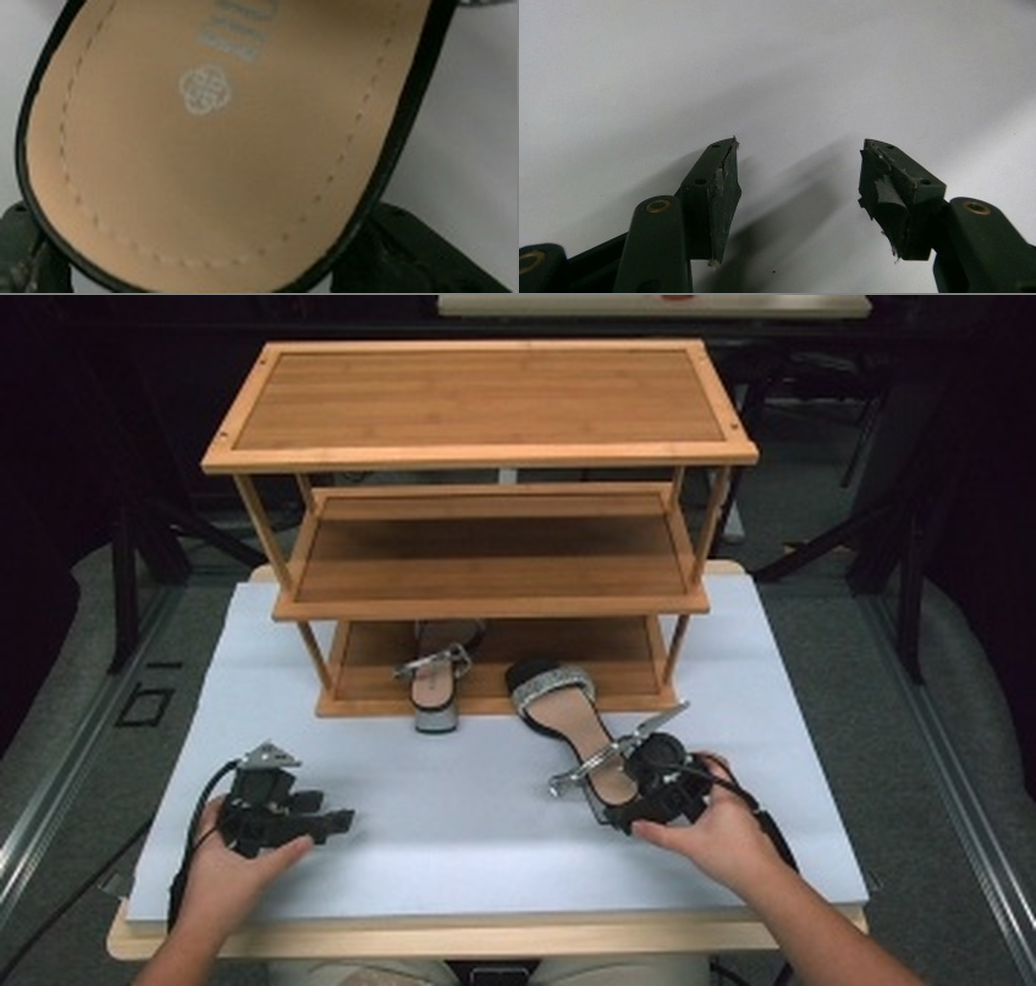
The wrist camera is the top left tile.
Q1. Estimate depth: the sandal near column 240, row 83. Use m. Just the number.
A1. 0.098

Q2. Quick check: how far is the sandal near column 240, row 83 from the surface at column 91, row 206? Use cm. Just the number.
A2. 3.5

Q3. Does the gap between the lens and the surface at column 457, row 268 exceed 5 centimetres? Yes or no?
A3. yes

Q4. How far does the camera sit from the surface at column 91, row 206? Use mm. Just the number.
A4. 76

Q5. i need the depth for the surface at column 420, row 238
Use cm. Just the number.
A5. 8.9

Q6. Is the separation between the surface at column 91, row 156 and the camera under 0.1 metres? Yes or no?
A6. yes

